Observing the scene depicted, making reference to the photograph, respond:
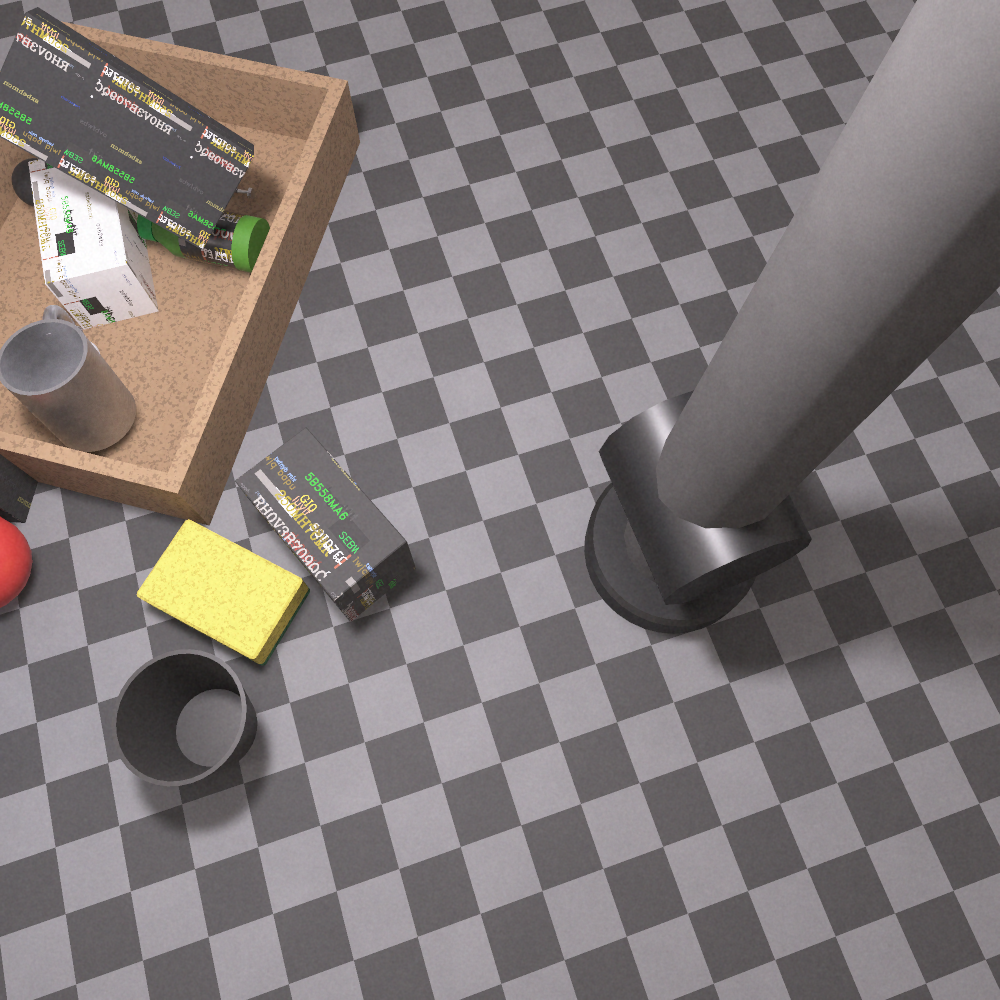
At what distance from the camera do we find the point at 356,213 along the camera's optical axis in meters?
0.816

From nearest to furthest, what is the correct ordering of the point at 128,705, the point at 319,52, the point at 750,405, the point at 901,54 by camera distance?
the point at 901,54, the point at 750,405, the point at 128,705, the point at 319,52

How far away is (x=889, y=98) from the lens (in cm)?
26.9

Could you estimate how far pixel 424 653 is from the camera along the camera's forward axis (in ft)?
2.221

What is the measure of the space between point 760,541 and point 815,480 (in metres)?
0.232

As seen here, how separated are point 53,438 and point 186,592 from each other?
0.198m

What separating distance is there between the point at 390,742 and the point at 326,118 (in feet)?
1.721

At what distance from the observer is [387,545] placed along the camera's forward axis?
63.0cm

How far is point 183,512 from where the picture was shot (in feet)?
2.273

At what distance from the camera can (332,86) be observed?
771 millimetres

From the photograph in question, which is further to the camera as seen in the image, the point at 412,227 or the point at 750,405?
the point at 412,227

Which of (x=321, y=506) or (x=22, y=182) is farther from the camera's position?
(x=22, y=182)

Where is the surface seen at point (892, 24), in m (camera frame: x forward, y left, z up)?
(0.896, -0.399, 0.484)

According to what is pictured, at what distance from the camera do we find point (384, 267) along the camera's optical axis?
31.34 inches

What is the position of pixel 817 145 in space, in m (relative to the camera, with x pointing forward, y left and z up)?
(0.843, -0.304, 0.340)

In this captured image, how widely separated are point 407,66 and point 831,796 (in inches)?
30.14

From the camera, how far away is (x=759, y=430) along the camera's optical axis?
419 millimetres
